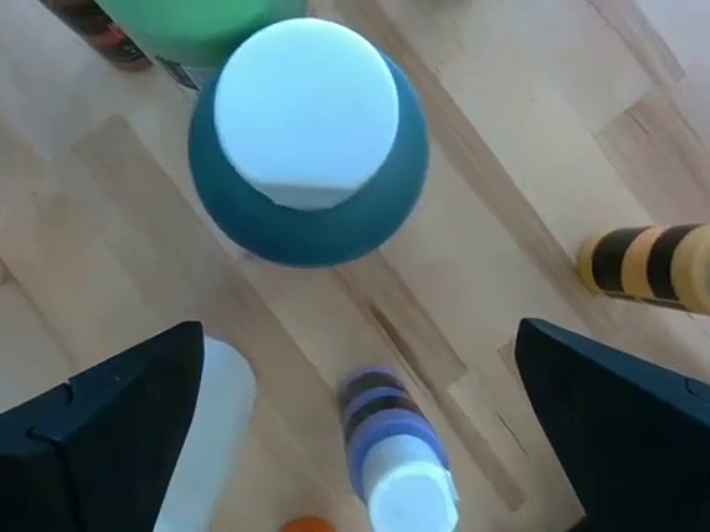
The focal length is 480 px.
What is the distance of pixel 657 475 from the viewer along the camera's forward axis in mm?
72

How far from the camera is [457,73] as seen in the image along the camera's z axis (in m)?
0.23

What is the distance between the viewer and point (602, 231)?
0.24m

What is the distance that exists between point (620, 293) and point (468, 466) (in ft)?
0.36

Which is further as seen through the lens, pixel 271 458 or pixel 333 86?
pixel 271 458

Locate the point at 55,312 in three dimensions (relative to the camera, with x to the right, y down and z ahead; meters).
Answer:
(-0.145, 0.023, 0.223)

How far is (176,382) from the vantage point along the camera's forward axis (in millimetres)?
89

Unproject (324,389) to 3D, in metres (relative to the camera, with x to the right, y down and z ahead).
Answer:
(-0.015, 0.060, 0.235)

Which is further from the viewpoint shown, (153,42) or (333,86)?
(153,42)

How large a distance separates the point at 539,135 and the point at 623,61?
0.180 feet

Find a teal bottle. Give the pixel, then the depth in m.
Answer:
[308,141], 0.069 m

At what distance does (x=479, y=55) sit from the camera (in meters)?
0.23

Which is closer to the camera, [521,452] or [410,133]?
[410,133]

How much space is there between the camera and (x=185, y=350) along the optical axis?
9.3cm

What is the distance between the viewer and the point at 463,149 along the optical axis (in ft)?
0.77

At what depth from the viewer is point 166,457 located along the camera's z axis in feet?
0.28

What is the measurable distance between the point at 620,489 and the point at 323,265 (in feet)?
0.21

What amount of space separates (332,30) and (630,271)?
17.7 cm
